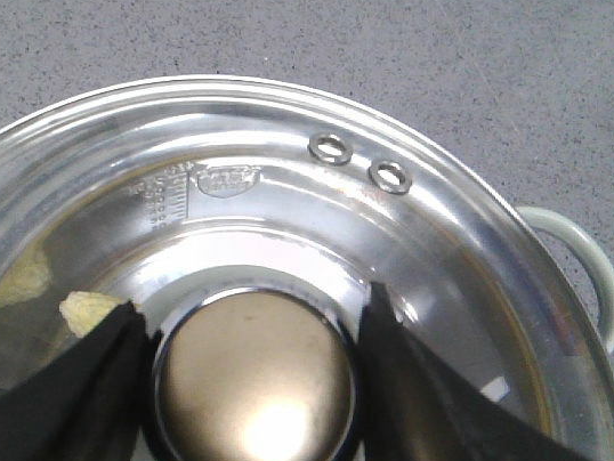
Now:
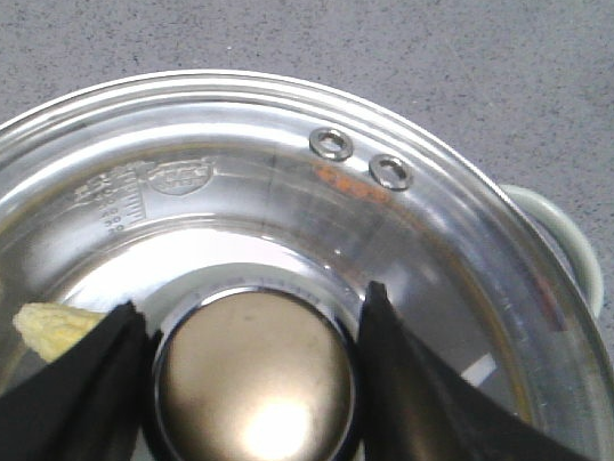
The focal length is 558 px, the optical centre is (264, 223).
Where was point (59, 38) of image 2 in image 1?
[104, 39]
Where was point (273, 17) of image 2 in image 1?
[309, 32]
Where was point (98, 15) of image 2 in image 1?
[142, 19]
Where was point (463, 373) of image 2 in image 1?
[487, 386]
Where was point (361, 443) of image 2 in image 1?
on the gripper
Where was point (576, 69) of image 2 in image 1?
[600, 100]
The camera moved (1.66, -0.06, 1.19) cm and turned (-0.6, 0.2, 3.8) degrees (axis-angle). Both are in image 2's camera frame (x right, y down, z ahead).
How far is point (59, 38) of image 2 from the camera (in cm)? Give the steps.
Same point in image 1: (104, 39)
Lens distortion: small
With the camera's turn undone = (104, 39) rotated by (0.6, -0.2, -3.8) degrees = (89, 43)
Disparity in x = 89 − 59 = 30 px
Pixels from centre = 89 − 264 = -175 px
Depth = (focal length × move right − pixels from centre × move ahead) ÷ disparity = (558 × 1.66 − (-175) × 1.19) ÷ 30 = (926.28 − (-208.25)) ÷ 30 = 1134.53 ÷ 30 = 37.8 cm
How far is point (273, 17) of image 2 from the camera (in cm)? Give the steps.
Same point in image 1: (309, 32)
Lens distortion: small
With the camera's turn undone = (309, 32) rotated by (0.6, -0.2, -3.8) degrees = (294, 23)
Disparity in x = 294 − 273 = 21 px
Pixels from centre = 294 − 264 = 30 px
Depth = (focal length × move right − pixels from centre × move ahead) ÷ disparity = (558 × 1.66 − 30 × 1.19) ÷ 21 = (926.28 − 35.7) ÷ 21 = 890.58 ÷ 21 = 42.4 cm
